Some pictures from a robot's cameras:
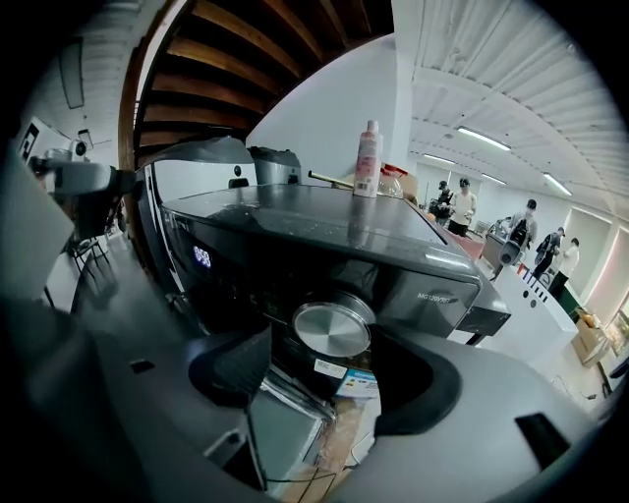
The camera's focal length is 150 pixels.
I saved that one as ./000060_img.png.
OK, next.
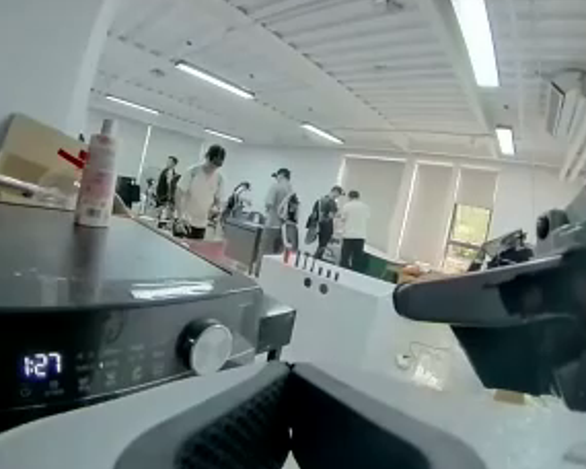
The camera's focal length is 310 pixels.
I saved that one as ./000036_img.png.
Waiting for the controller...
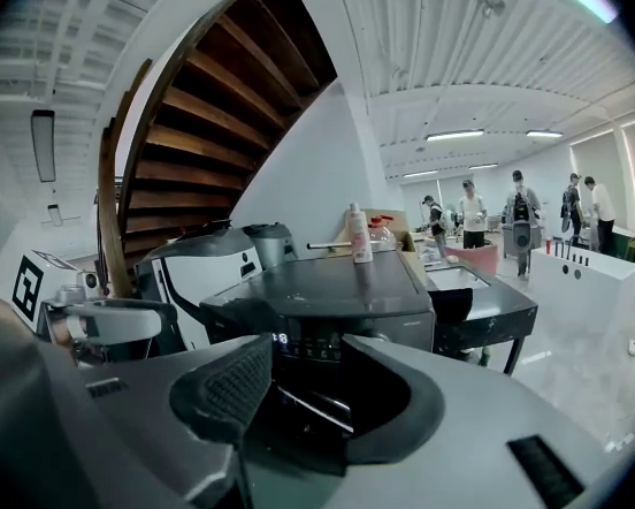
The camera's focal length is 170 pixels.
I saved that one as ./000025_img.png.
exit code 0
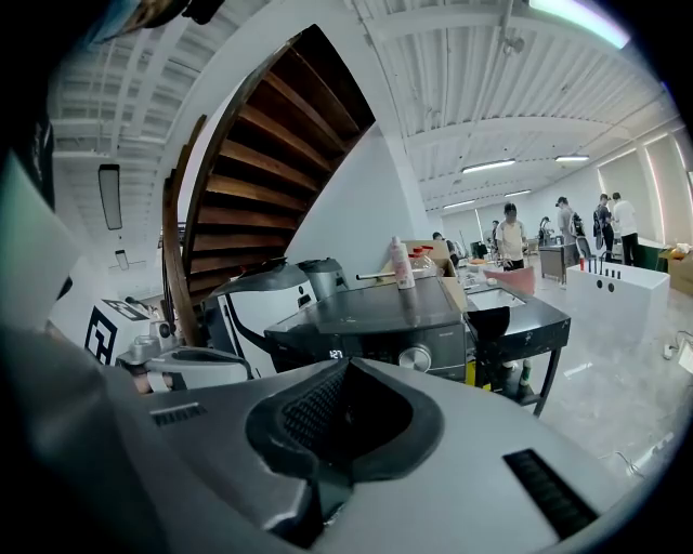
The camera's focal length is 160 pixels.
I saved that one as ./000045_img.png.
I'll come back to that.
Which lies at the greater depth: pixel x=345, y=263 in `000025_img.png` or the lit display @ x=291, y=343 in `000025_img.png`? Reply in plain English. pixel x=345, y=263 in `000025_img.png`
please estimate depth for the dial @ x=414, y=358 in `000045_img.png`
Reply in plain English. Roughly 28.6 centimeters from the viewpoint.
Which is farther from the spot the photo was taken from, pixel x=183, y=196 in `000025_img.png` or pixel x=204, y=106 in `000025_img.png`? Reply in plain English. Pixel x=183, y=196 in `000025_img.png`, by depth.
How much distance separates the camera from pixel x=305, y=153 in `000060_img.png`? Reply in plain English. About 137.4 centimeters from the camera.
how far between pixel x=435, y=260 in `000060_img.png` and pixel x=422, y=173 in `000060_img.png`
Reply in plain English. The distance is about 593.3 centimeters.
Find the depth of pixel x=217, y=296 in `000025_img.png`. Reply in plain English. Maybe 50.4 centimeters.
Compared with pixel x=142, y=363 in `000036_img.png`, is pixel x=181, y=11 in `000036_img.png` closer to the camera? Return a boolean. false
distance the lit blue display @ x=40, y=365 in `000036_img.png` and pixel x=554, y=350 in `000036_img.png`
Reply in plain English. approx 38.0 centimeters
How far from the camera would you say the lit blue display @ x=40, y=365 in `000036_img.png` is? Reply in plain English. Somewhere near 21.9 centimeters.
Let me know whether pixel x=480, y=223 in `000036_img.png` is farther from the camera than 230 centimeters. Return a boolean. true
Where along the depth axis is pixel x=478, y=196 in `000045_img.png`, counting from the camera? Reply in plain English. Roughly 391.5 centimeters.
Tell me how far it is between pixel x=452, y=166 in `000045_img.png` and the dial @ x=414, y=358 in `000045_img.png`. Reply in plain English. About 424.7 centimeters apart.
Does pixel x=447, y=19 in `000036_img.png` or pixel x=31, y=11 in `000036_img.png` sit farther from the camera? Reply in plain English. Pixel x=447, y=19 in `000036_img.png` is deeper.
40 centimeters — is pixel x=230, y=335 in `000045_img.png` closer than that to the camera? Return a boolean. false
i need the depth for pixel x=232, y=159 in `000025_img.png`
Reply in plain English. About 145.4 centimeters from the camera.
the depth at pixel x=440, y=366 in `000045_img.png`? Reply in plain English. It's about 28.3 centimeters away.
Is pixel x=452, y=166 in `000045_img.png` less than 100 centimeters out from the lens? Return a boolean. false
